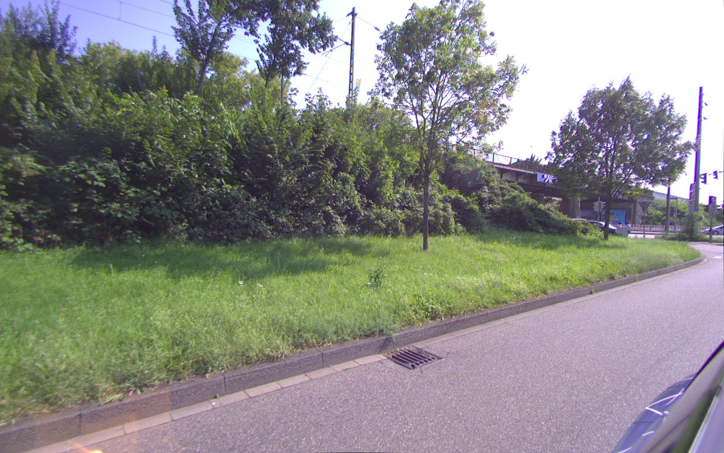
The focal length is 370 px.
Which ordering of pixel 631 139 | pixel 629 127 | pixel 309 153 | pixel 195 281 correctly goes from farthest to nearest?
pixel 631 139, pixel 629 127, pixel 309 153, pixel 195 281

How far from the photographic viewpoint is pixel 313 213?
12.5m

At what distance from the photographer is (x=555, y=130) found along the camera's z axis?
21.6 meters

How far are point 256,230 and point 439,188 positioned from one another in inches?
476

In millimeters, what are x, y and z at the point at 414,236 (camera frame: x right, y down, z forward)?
(2108, 523, 13786)

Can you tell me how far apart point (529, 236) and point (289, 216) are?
11.1 metres

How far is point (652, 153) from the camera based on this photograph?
19042 mm

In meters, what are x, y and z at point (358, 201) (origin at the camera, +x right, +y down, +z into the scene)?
(0.04, -0.71, 13.50)

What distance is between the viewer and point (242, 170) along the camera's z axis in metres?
11.8

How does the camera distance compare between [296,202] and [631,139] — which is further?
[631,139]

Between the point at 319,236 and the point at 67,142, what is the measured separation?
250 inches

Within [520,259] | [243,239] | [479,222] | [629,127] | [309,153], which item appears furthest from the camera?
[629,127]

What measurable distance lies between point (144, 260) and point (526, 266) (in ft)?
28.9

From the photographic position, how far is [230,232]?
373 inches

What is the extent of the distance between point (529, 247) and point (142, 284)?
12.5m

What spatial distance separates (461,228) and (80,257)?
42.9 ft

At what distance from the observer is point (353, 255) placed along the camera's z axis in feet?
31.2

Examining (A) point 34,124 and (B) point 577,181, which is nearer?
(A) point 34,124

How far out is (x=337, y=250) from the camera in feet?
33.1

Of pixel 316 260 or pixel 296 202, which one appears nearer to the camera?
pixel 316 260

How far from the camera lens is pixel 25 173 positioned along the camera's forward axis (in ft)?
23.8

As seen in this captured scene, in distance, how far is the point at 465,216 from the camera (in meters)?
16.9

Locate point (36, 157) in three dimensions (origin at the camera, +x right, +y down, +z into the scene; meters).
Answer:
(-6.06, -1.16, 7.08)
